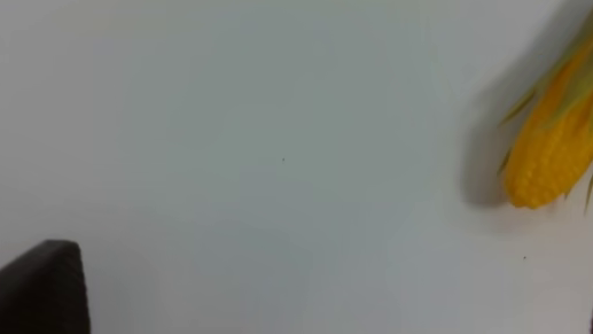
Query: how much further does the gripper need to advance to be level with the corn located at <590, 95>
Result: Around 0.231 meters.
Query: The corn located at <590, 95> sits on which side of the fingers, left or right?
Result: Right.
